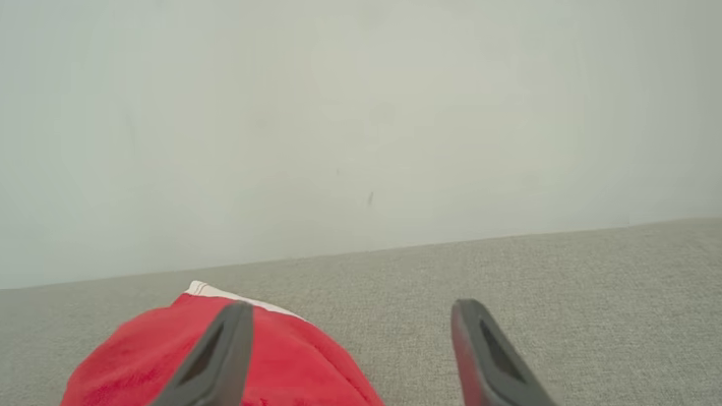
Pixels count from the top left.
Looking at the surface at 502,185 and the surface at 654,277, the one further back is the surface at 502,185.
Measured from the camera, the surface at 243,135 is 62 cm away.
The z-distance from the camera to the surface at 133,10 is 60 cm.
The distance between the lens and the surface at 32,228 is 71 cm.
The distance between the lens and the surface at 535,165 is 57 cm.
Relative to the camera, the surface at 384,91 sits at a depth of 57 cm.
